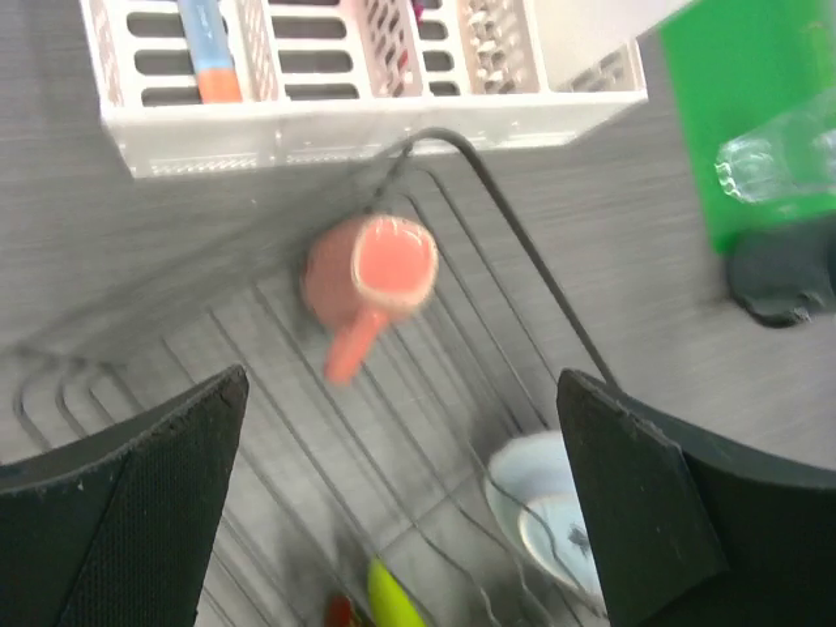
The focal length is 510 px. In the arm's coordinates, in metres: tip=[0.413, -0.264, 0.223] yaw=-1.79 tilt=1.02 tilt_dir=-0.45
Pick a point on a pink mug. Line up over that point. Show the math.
Pink mug: pixel (372, 268)
Spot straight below the gripper: (321, 375)
Gap right in the image ≈ 0.014 m
Gap up in the image ≈ 0.050 m
Image right, in the arm's axes = (cos(yaw), sin(yaw)) = (cos(-1.79), sin(-1.79)) = (-0.217, -0.976)
Image up, in the arm's axes = (-sin(yaw), cos(yaw)) = (0.976, -0.217)
Move = gap right · image right + gap up · image up = 0.014 · (-0.217, -0.976) + 0.050 · (0.976, -0.217) = (0.046, -0.025) m
Target = tip + move = (0.413, -0.264) + (0.046, -0.025) = (0.459, -0.289) m
Distance to move = √(0.046² + (-0.025)²) = 0.052 m
Already lined up (within 0.02 m)? 0.052 ≥ 0.02, so no
